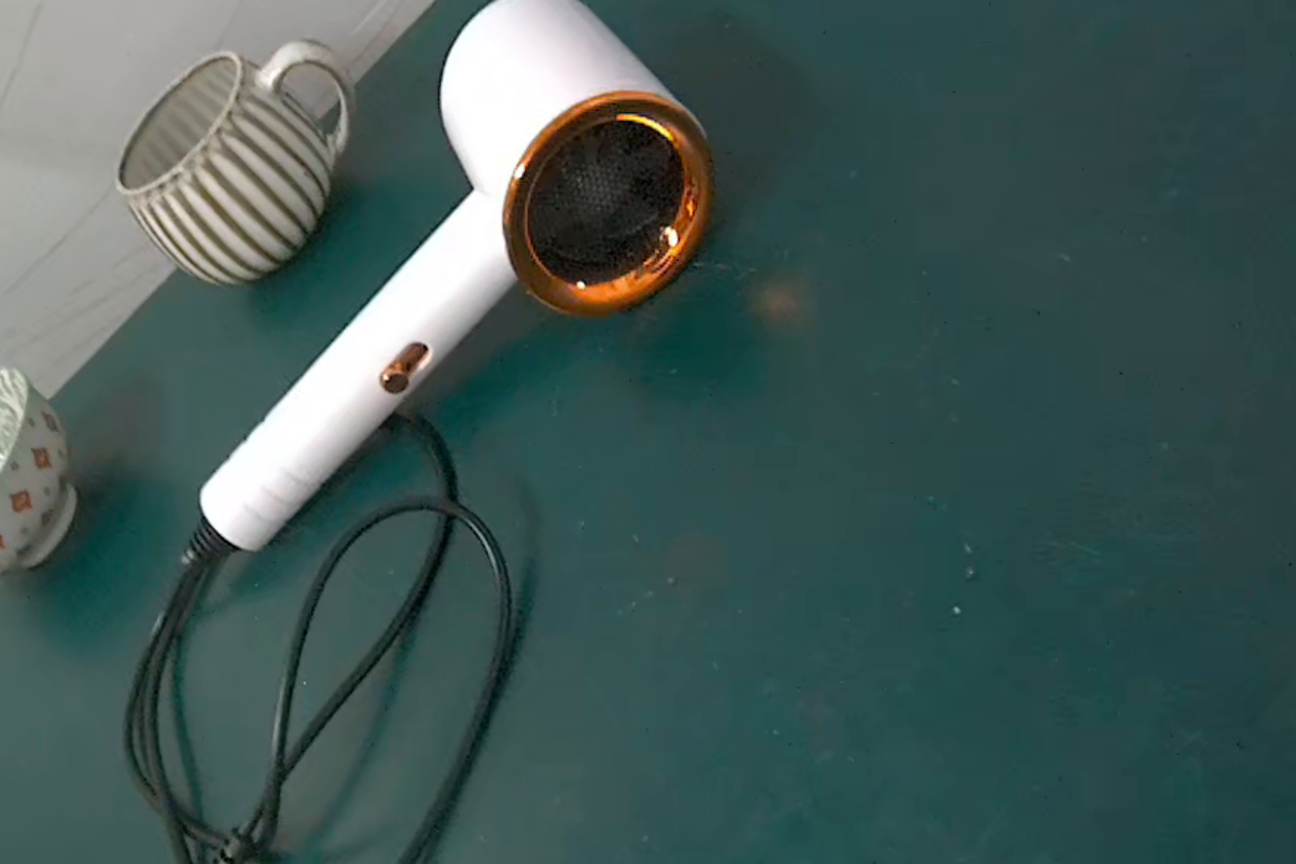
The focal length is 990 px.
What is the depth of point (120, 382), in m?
0.598
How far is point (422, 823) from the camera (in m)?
0.313
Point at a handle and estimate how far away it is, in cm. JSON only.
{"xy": [298, 52], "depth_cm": 50.3}
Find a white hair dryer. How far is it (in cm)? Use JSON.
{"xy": [583, 149], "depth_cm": 35.3}
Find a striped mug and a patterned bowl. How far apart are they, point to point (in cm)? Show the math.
Striped mug: at (229, 149), depth: about 49.7 cm
Patterned bowl: at (3, 518), depth: about 50.1 cm
Offset in the image plane: about 20.7 cm
Depth offset = 50.1 - 49.7 = 0.4 cm
Total distance = sqrt(offset in the image plane^2 + depth offset^2) = sqrt(20.7^2 + 0.4^2) = 20.7 cm
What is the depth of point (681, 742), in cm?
28.1
